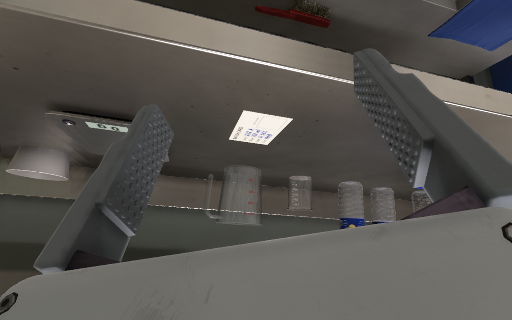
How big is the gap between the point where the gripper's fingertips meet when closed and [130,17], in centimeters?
18.1

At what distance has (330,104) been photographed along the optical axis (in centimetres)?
34.4

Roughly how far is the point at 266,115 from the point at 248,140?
0.114 meters

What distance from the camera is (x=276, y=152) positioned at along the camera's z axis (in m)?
0.555

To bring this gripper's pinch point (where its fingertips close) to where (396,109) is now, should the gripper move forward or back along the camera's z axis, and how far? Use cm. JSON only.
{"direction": "back", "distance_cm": 5.3}

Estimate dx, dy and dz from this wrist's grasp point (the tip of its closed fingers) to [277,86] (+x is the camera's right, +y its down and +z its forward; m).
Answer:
(0.026, -0.053, 0.167)

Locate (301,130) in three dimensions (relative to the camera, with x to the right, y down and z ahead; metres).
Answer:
(0.075, -0.049, 0.433)

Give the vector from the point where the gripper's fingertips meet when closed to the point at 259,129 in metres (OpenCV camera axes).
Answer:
(0.007, -0.017, 0.294)

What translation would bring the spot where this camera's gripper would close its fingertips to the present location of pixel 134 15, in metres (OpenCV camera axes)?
(-0.112, -0.101, 0.101)

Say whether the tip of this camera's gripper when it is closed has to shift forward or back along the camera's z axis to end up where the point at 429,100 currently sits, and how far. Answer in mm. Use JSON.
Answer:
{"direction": "back", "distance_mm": 57}

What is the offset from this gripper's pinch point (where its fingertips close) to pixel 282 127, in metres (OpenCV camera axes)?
(0.044, -0.019, 0.281)

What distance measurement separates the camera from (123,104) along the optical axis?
0.377m

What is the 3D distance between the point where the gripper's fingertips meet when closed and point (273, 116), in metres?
0.247

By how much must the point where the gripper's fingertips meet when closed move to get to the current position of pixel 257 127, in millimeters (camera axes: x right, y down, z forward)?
(3, -20, 287)

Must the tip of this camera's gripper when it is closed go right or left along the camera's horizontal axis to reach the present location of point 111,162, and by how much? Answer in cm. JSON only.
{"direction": "left", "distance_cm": 5.9}

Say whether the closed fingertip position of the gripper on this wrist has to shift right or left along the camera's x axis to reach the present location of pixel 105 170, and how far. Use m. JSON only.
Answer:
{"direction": "left", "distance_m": 0.059}

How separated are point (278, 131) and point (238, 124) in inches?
2.73

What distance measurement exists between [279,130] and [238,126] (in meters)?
0.068

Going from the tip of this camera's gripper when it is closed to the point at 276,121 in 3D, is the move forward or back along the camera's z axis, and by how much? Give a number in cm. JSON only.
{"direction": "forward", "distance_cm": 26.0}

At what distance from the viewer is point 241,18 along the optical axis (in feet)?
3.362
